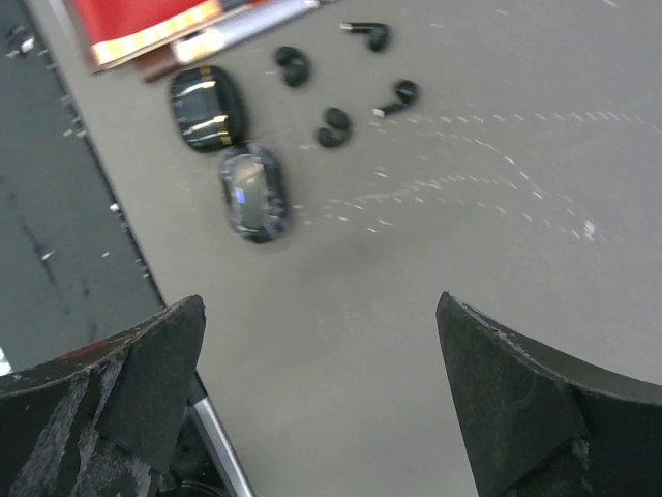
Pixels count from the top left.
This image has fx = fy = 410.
the point at (404,130) distance to camera - 28 centimeters
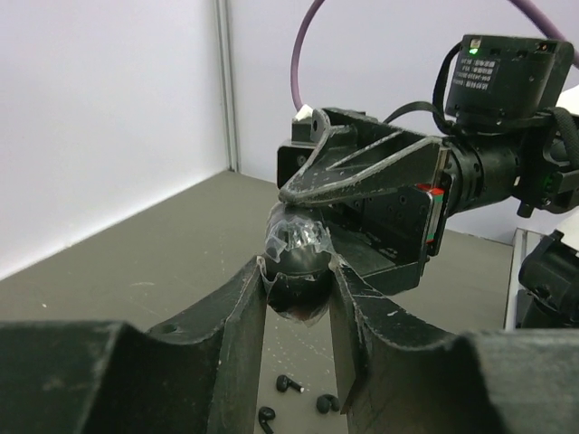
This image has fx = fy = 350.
the point at (370,140) distance to camera - 20 centimeters
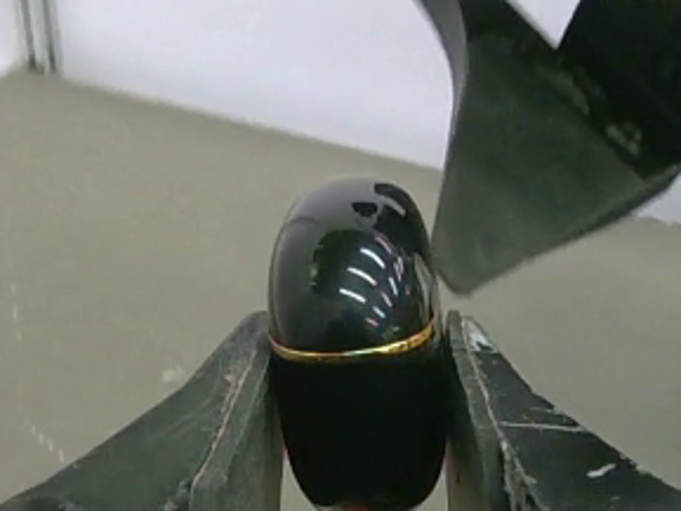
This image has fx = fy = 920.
the point at (411,302) distance to camera - 12 centimeters
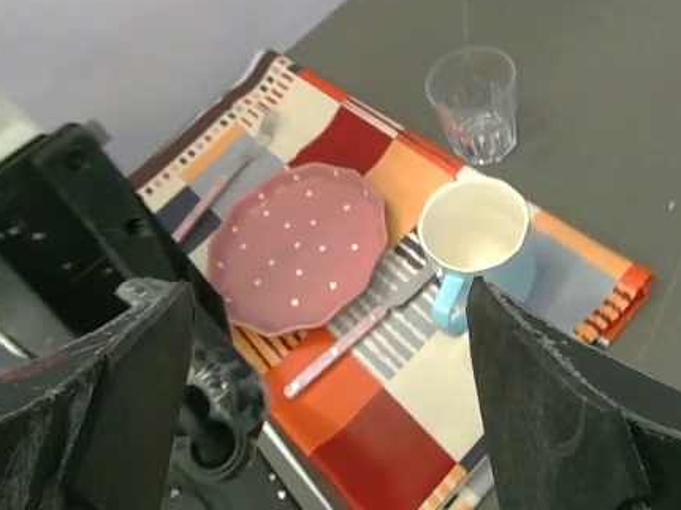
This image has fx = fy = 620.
the point at (205,154) distance to camera - 77 centimeters
